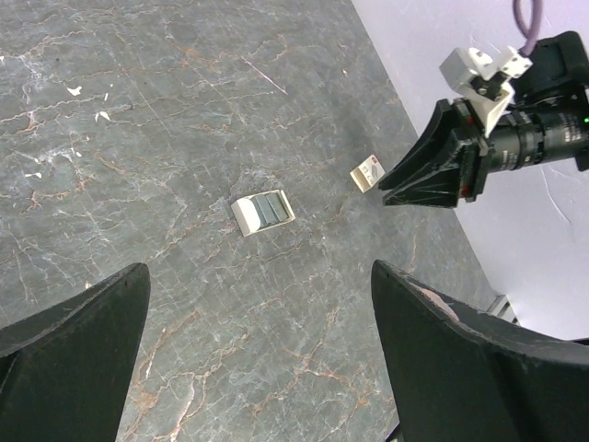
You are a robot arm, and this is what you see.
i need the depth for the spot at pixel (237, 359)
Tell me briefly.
Roughly 28.5 cm from the viewpoint.
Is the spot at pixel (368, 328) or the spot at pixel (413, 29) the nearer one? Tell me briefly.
Closer: the spot at pixel (368, 328)
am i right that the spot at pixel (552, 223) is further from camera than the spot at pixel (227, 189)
Yep
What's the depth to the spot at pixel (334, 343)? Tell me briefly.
Approximately 36.6 cm.
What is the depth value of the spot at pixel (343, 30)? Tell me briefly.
That's 67.8 cm.
